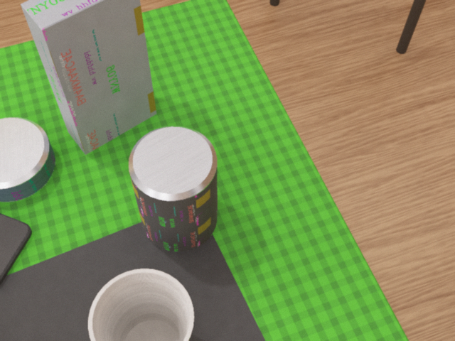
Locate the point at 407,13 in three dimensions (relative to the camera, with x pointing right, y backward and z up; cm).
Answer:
(50.9, -168.5, 44.6)

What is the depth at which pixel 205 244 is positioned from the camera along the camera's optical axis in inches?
22.59

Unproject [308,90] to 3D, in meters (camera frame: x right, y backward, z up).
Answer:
(0.208, -1.534, 0.206)

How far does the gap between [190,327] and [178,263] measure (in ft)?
0.405

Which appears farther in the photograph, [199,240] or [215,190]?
[199,240]

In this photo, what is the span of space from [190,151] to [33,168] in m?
0.175

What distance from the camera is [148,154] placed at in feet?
1.626

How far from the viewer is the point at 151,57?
69.8 centimetres

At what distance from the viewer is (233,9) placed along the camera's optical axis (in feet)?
5.524

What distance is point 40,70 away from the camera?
685 mm

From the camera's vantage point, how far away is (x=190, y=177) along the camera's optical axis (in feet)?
1.590

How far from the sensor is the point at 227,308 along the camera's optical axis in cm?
54.1

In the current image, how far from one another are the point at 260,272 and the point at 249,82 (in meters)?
0.231

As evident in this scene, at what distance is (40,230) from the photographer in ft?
1.901

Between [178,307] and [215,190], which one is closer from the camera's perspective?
[178,307]

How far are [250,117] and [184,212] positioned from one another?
0.192m

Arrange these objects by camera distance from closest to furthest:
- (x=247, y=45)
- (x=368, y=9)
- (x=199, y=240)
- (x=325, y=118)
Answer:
(x=199, y=240) → (x=247, y=45) → (x=325, y=118) → (x=368, y=9)
